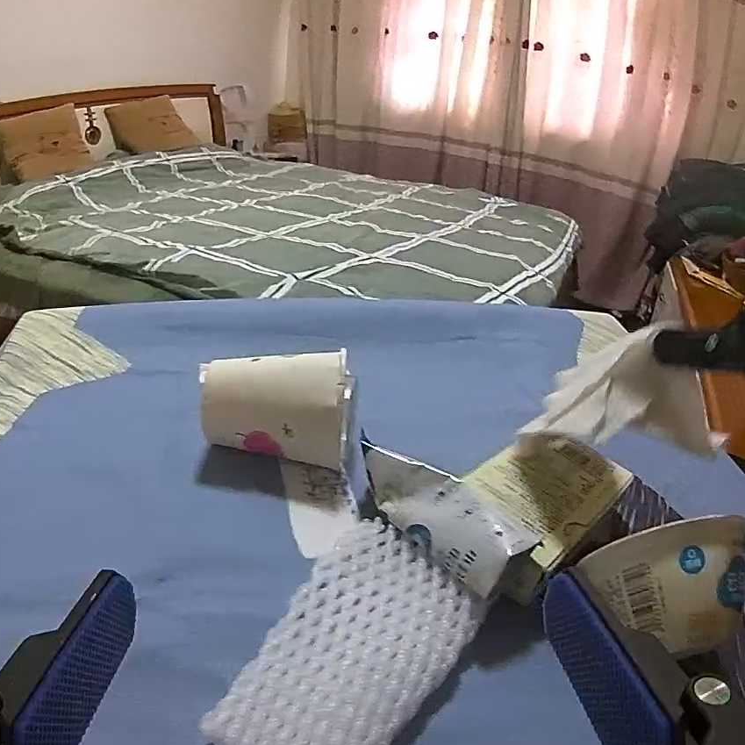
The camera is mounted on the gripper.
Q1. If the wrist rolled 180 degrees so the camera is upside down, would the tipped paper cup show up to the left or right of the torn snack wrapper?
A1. right

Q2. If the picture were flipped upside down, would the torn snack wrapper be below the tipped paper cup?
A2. no

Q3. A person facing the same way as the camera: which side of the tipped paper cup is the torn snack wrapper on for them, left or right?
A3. right

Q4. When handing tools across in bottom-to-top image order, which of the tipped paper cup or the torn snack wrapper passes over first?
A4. the torn snack wrapper

